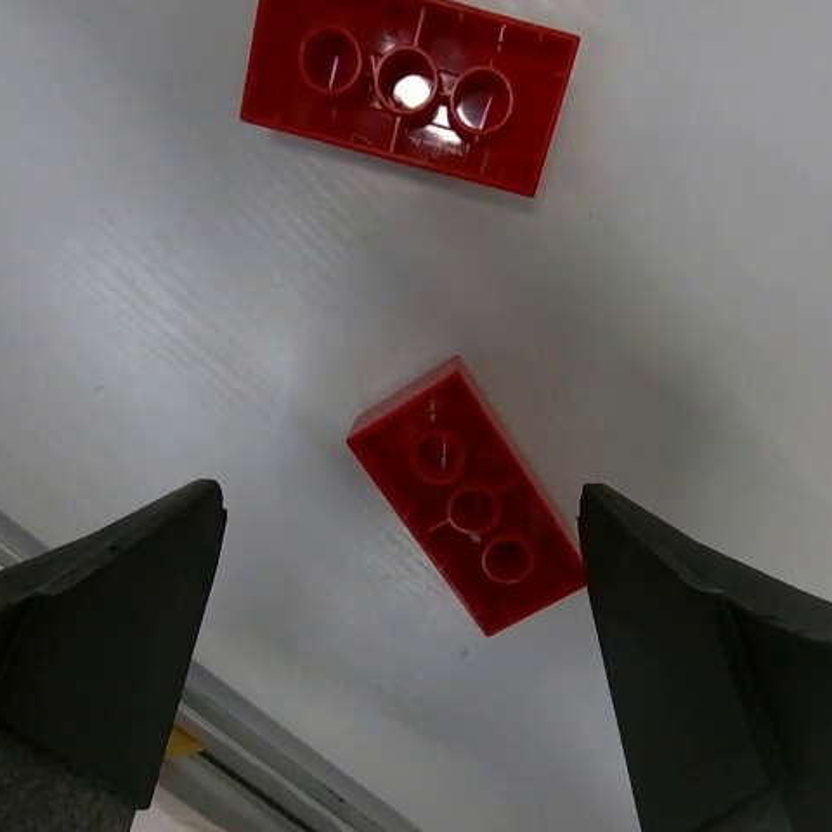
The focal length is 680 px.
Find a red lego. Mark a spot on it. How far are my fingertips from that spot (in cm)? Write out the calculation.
Where the fingertips would meet: at (397, 498), depth: about 14.9 cm
Red lego: at (437, 85), depth: about 13.3 cm
Forward = object depth - fingertip depth = 13.3 - 14.9 = -1.6 cm
Right of the fingertips: about 0.8 cm
Down from the fingertips: about -8.3 cm
Straight-line distance = sqrt(forward^2 + right^2 + down^2) = sqrt((-1.6)^2 + 0.8^2 + (-8.3)^2) = 8.5 cm
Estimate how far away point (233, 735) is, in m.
0.22
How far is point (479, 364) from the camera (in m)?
0.17
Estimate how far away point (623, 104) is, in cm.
15.5
